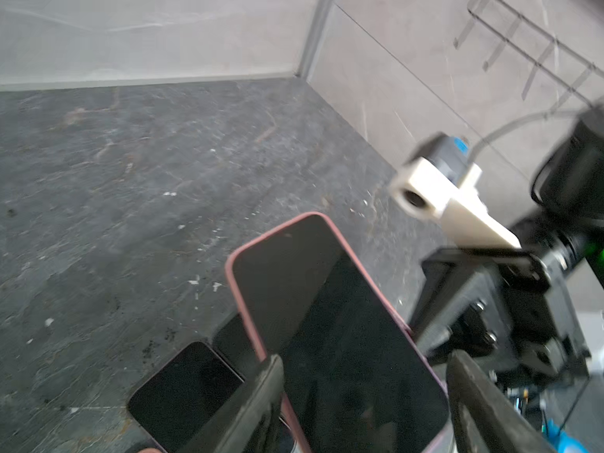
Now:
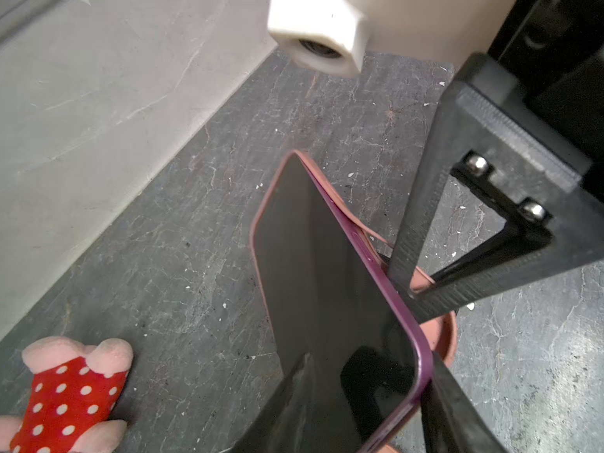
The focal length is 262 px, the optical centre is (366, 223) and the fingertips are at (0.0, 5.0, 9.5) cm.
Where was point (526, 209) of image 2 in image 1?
[488, 334]
